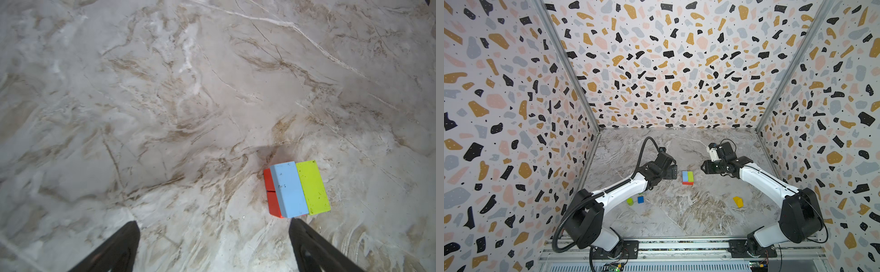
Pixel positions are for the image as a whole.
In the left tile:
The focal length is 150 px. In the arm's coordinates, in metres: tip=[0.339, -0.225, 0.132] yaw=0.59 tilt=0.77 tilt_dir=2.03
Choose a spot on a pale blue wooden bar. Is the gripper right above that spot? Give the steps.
Pale blue wooden bar: pixel (291, 188)
Where the gripper would land: (203, 210)
Offset right in the picture ≈ 0.107 m
Offset up in the picture ≈ 0.026 m
Picture right, in the arm's axes = (cos(yaw), sin(yaw)) = (cos(0.59), sin(0.59)) = (0.831, 0.556)
Picture up, in the arm's axes = (-sin(yaw), cos(yaw)) = (-0.556, 0.831)
Move = offset right · picture right + offset up · picture up = 0.107 · (0.831, 0.556) + 0.026 · (-0.556, 0.831) = (0.074, 0.081) m
Target = tip + move = (0.339, -0.225) + (0.074, 0.081) = (0.413, -0.144) m
Length of the move = √(0.074² + 0.081²) = 0.110 m
Lined up (within 0.02 m)? 0.110 ≥ 0.02, so no
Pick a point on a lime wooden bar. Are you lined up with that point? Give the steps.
Lime wooden bar: pixel (312, 187)
Where the gripper would land: (203, 210)
Offset right in the picture ≈ 0.136 m
Offset up in the picture ≈ 0.027 m
Picture right, in the arm's axes = (cos(yaw), sin(yaw)) = (cos(0.59), sin(0.59)) = (0.831, 0.556)
Picture up, in the arm's axes = (-sin(yaw), cos(yaw)) = (-0.556, 0.831)
Move = offset right · picture right + offset up · picture up = 0.136 · (0.831, 0.556) + 0.027 · (-0.556, 0.831) = (0.098, 0.098) m
Target = tip + move = (0.339, -0.225) + (0.098, 0.098) = (0.437, -0.127) m
Length of the move = √(0.098² + 0.098²) = 0.139 m
Lined up (within 0.02 m)? 0.139 ≥ 0.02, so no
